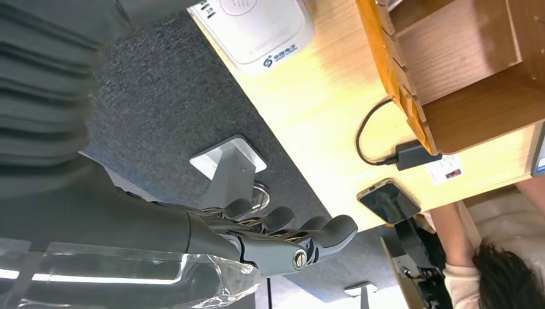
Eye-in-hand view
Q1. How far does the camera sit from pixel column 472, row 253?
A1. 717mm

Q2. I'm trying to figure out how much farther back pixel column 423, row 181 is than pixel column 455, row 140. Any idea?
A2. 225mm

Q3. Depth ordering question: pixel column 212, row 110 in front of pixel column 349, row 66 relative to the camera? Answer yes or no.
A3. no

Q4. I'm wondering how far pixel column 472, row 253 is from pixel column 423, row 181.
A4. 364mm

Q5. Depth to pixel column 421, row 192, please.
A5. 539mm

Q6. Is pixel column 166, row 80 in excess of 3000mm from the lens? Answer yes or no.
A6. no

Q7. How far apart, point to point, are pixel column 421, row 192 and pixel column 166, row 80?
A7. 994mm

